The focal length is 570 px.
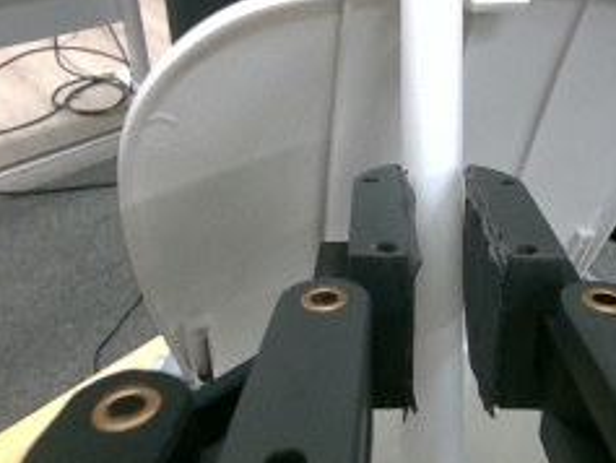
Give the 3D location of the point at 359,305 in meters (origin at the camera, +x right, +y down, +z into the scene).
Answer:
(0.007, 0.010, 0.075)

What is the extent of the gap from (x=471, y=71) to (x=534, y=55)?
0.059ft

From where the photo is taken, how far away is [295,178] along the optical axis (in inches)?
5.80

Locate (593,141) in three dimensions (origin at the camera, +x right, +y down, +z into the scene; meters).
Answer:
(0.091, -0.029, 0.167)

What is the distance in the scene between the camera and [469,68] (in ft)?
0.45

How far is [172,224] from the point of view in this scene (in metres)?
0.14

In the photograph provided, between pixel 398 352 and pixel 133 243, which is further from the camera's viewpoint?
pixel 133 243

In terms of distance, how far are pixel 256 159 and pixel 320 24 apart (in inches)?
1.42

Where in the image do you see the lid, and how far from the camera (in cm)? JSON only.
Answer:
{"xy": [263, 146], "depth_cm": 13.8}

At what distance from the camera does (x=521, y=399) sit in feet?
0.28

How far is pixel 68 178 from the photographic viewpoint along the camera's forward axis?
64.12 inches

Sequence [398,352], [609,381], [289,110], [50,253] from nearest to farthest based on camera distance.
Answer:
[609,381]
[398,352]
[289,110]
[50,253]

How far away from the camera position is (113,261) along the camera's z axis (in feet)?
4.63

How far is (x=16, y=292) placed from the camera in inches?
52.78

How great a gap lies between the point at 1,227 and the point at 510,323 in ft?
5.25

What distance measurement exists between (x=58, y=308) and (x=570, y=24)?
1.33 metres

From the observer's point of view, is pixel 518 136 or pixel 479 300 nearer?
pixel 479 300

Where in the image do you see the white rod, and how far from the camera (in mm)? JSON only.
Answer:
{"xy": [432, 68], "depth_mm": 100}

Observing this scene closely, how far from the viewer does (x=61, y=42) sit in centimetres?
217.8
